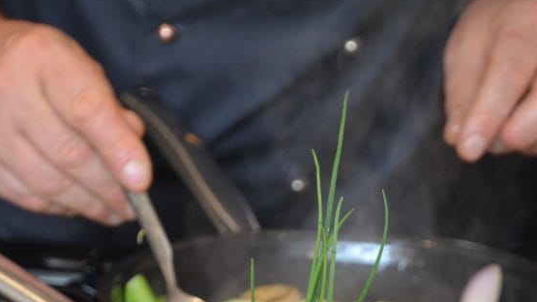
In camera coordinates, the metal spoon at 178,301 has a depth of 100 cm.
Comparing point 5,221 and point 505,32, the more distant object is point 5,221.
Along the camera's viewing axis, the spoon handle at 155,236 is 100 cm out.
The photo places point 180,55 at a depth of 124 cm.
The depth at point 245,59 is 125 cm.
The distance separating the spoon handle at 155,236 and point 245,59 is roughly 29 cm.
